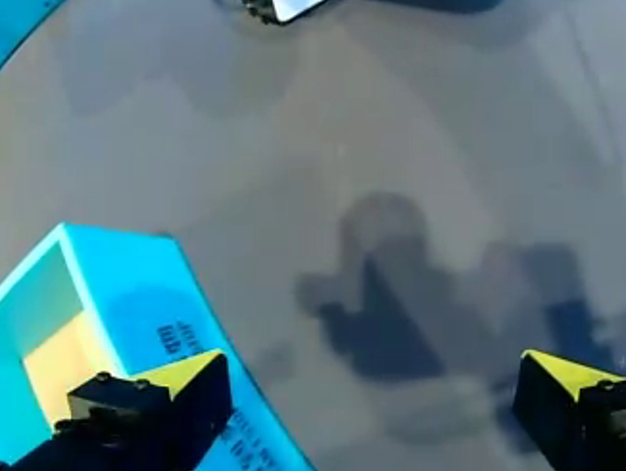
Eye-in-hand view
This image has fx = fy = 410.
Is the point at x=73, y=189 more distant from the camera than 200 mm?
Yes
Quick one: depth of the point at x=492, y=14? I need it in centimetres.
31.2 cm
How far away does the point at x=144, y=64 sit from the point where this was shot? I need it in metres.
0.384 m
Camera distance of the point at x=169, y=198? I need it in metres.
0.364 m
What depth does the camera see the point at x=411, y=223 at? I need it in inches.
12.5 in
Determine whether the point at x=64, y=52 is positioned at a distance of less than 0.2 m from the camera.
No
